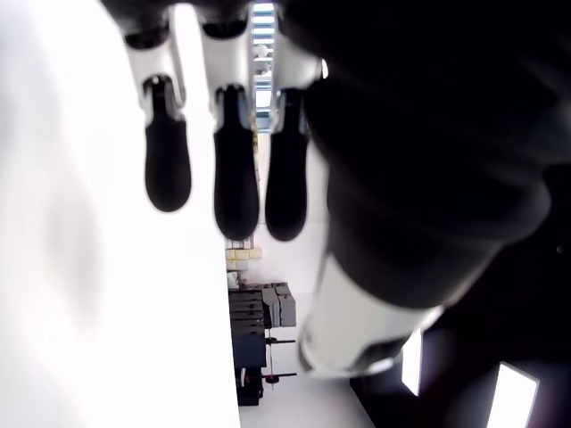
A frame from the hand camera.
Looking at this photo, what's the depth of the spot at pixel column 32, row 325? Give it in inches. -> ~3.5 inches
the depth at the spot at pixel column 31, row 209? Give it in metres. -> ~0.094 metres
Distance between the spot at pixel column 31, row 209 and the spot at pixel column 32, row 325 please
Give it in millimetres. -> ~36 millimetres
